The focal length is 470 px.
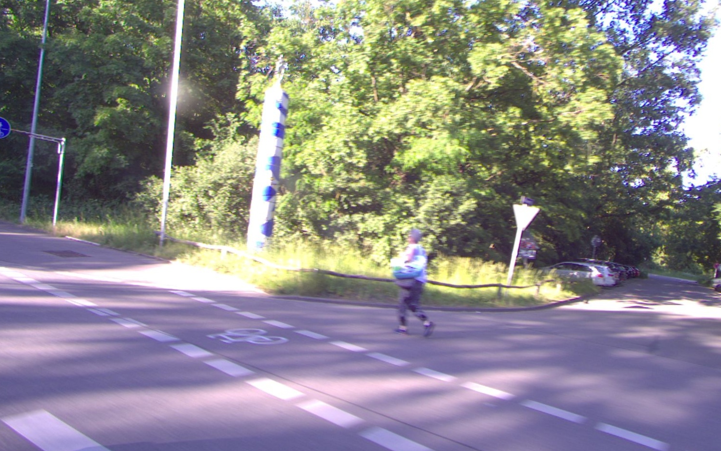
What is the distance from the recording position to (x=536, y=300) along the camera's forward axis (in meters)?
14.2

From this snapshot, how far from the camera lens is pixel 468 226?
51.4 ft

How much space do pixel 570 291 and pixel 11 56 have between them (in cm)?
2360

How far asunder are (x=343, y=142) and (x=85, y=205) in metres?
11.9

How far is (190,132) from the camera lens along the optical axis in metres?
21.6

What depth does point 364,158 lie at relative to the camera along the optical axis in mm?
13196

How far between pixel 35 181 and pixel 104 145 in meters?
6.68

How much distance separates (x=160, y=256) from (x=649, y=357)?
11179 mm

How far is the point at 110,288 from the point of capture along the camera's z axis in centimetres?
876

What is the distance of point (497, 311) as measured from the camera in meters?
11.9

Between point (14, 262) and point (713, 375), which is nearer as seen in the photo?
point (713, 375)

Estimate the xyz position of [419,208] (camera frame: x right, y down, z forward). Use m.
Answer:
(1.88, -0.51, 14.76)

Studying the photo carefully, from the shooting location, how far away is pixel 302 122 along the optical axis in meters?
16.4

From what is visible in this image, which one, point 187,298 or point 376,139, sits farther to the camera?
point 376,139

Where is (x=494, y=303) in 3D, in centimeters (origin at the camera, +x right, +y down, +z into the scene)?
(364, 202, 1250)

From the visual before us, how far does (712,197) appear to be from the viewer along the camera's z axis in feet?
162

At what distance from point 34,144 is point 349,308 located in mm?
15160

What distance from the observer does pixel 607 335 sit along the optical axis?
1005cm

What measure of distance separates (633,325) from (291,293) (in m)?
9.19

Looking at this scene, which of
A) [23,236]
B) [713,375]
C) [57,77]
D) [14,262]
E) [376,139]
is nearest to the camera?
[713,375]

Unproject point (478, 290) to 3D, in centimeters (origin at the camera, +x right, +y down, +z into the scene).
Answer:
(330, 173, 1294)

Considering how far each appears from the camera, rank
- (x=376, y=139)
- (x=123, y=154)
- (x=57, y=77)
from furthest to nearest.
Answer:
(x=57, y=77) > (x=123, y=154) > (x=376, y=139)
